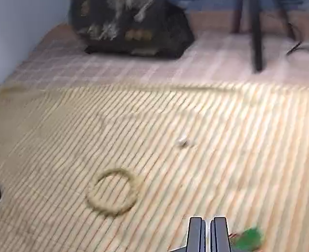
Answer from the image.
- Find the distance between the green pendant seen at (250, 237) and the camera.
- 8.4 in
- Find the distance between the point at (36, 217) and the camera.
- 11.8 in
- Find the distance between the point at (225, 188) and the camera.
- 10.1 in
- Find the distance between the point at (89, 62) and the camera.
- 21.3 in
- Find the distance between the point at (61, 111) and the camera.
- 17.3 in
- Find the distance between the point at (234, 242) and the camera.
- 8.4 in
